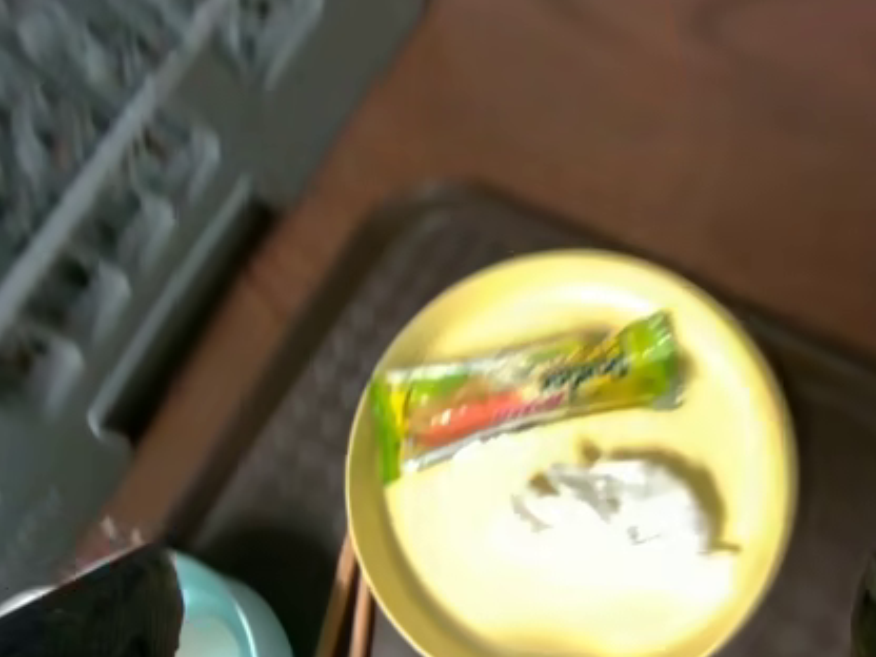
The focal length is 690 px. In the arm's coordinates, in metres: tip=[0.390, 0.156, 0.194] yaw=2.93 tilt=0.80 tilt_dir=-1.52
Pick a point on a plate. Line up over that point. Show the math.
Plate: at (569, 594)
Where the gripper would land: (635, 603)
Offset right in the picture ≈ -0.026 m
Offset up in the picture ≈ 0.004 m
Picture right, in the arm's axes = (cos(yaw), sin(yaw)) = (cos(2.93), sin(2.93)) = (-0.978, 0.210)
Picture up, in the arm's axes = (-sin(yaw), cos(yaw)) = (-0.210, -0.978)
Move = offset right × picture right + offset up × picture up = -0.026 × (-0.978, 0.210) + 0.004 × (-0.210, -0.978) = (0.025, -0.009) m
Goal = tip + move = (0.390, 0.156) + (0.025, -0.009) = (0.415, 0.147) m
Distance to move = √(0.025² + (-0.009)²) = 0.027 m
Already lined up (within 0.02 m)? 0.027 ≥ 0.02, so no
